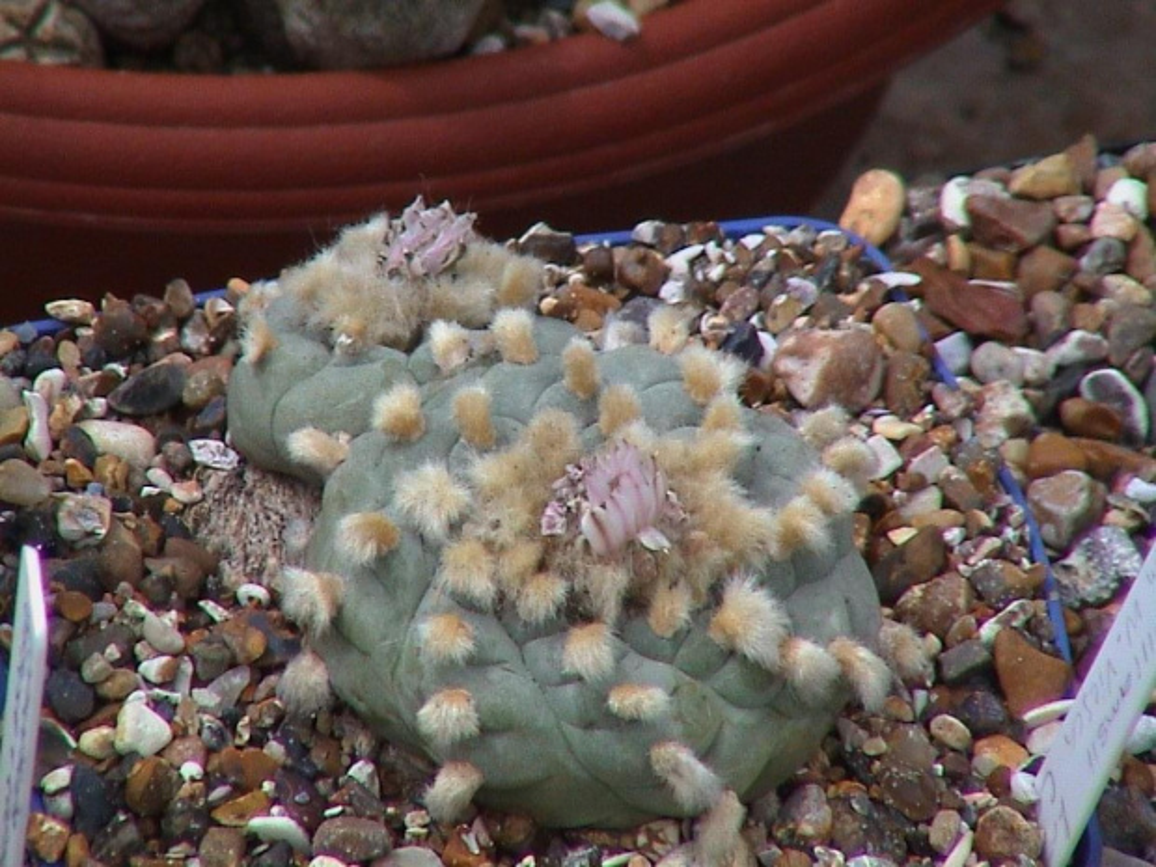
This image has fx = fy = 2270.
1. Which is the closer of the two, the white pebble at 120,440 or the peyote cactus?
A. the white pebble B. the peyote cactus
B
2. What's the distance from my viewpoint to the brown pebble at 972,302?
A. 0.39 metres B. 0.21 metres
A
3. The brown pebble at 972,302: how long? Give it in m. Roughly is fine.
0.02 metres
4. How big is the peyote cactus along its longest side?
A. 0.19 metres B. 0.05 metres C. 0.09 metres D. 0.39 metres
C
